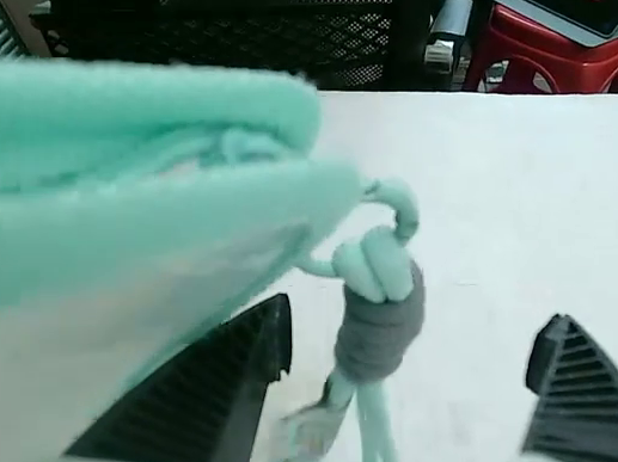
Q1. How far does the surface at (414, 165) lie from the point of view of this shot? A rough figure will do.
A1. 33 centimetres

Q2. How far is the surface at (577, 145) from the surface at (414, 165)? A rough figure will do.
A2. 11 centimetres

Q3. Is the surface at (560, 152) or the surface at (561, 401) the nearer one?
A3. the surface at (561, 401)

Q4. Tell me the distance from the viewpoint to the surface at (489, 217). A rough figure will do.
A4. 30 centimetres

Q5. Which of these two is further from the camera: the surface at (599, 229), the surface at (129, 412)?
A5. the surface at (599, 229)

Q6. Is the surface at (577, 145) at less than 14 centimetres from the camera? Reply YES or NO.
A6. NO

